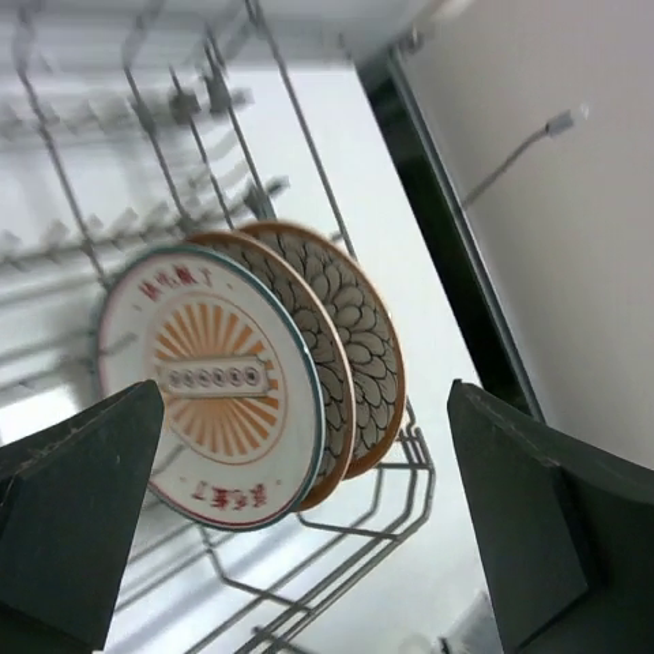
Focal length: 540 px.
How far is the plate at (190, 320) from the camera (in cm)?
34.8
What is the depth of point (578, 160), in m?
0.768
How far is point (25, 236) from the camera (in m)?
0.413
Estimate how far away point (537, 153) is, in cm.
80.6
